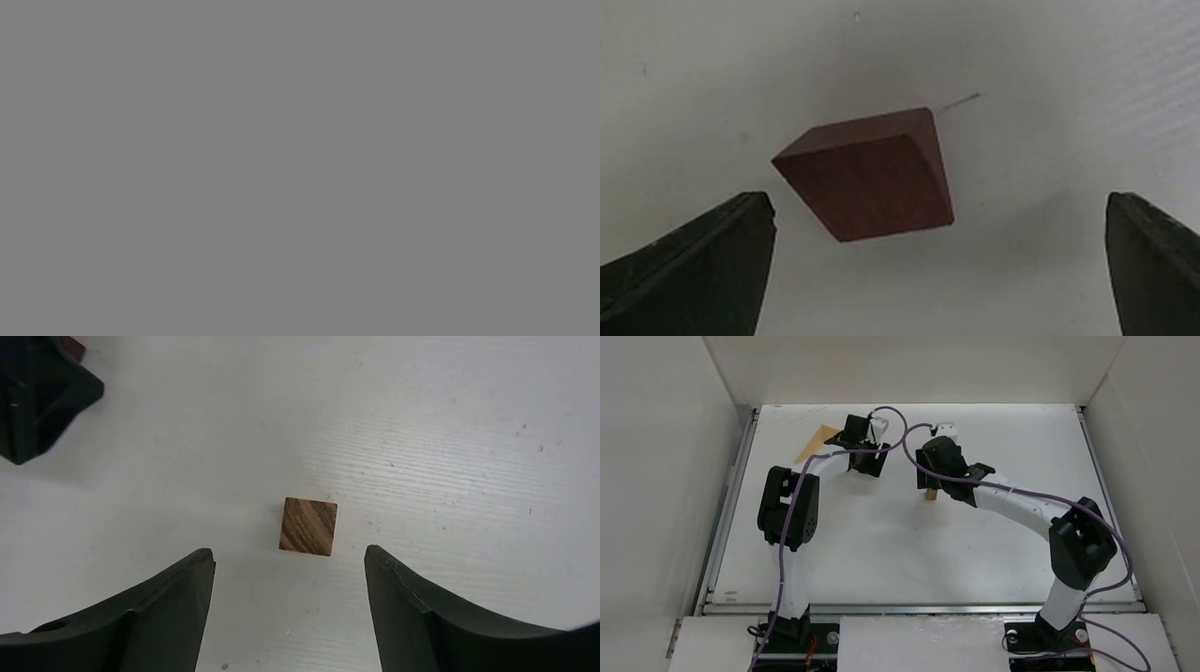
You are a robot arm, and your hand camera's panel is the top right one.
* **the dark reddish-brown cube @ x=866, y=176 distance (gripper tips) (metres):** 0.016
